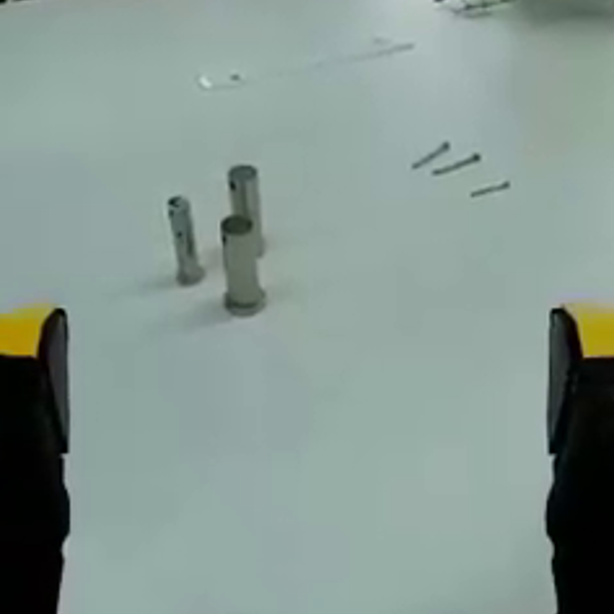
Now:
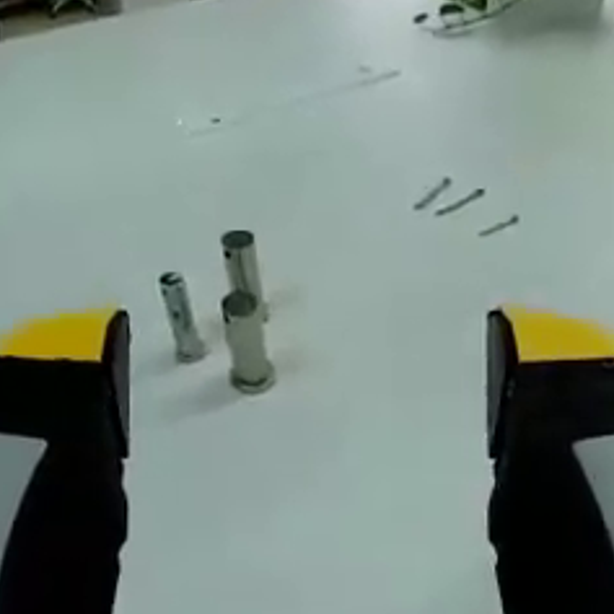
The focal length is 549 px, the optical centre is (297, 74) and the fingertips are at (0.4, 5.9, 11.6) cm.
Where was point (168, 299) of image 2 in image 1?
[173, 220]
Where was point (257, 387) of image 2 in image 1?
[248, 309]
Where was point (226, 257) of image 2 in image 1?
[231, 189]
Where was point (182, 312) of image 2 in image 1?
[186, 233]
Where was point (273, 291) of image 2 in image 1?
[270, 231]
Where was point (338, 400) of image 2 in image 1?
[322, 329]
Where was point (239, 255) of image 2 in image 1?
[243, 186]
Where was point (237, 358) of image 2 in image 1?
[231, 284]
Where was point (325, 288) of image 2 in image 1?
[323, 231]
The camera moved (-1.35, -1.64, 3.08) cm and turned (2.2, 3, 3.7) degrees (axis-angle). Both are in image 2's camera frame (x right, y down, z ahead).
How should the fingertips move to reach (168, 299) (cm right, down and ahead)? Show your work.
In image 1: (173, 220)
Lens distortion: too large to triangulate
Depth ≈ 27.7 cm
Right of the camera ≈ -7.1 cm
Down from the camera ≈ 12.3 cm
Offset = (right, down, depth) - fingertips = (-7.1, 12.3, 27.7) - (0.4, 5.9, 11.6) = (-7.5, 6.4, 16.1) cm
Between the fingers? no
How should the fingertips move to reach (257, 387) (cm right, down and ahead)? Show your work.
In image 1: (248, 309)
Lens distortion: too large to triangulate
Depth ≈ 27.3 cm
Right of the camera ≈ -2.2 cm
Down from the camera ≈ 17.6 cm
Offset = (right, down, depth) - fingertips = (-2.2, 17.6, 27.3) - (0.4, 5.9, 11.6) = (-2.6, 11.7, 15.7) cm
Between the fingers? no
